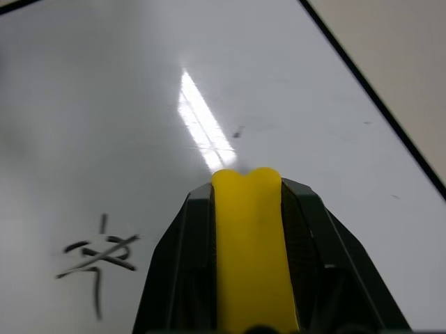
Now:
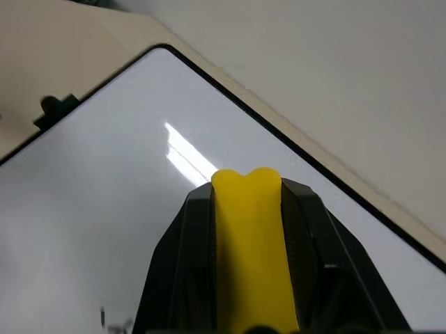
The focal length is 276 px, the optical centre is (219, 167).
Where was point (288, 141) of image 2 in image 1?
[375, 92]
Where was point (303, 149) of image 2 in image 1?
[391, 107]
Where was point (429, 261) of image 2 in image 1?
out of view
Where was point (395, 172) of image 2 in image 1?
out of view
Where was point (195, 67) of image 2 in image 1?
out of view
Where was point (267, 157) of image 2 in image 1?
[348, 102]
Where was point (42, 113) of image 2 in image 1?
out of view
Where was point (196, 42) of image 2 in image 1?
out of view
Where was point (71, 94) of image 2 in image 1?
out of view
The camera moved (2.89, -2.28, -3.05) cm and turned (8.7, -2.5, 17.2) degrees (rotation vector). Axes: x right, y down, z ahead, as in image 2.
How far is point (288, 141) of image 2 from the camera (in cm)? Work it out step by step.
Same point in image 1: (375, 92)
Lens distortion: small
With the camera's turn undone = (375, 92) rotated by (-8.7, 2.5, -17.2) degrees = (361, 90)
Shift in x = 361 - 288 = 73 px
Pixels from centre = 361 - 219 = 142 px
Depth = (focal length * move right - pixels from centre * move ahead) / shift = (276 * 2.89 - 142 * (-3.05)) / 73 = (797.64 - (-433.1)) / 73 = 1230.74 / 73 = 16.9 cm
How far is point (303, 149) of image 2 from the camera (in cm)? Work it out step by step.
Same point in image 1: (391, 107)
Lens distortion: small
With the camera's turn undone = (391, 107) rotated by (-8.7, 2.5, -17.2) degrees = (382, 99)
Shift in x = 382 - 303 = 79 px
Pixels from centre = 382 - 219 = 163 px
Depth = (focal length * move right - pixels from centre * move ahead) / shift = (276 * 2.89 - 163 * (-3.05)) / 79 = (797.64 - (-497.15)) / 79 = 1294.79 / 79 = 16.4 cm
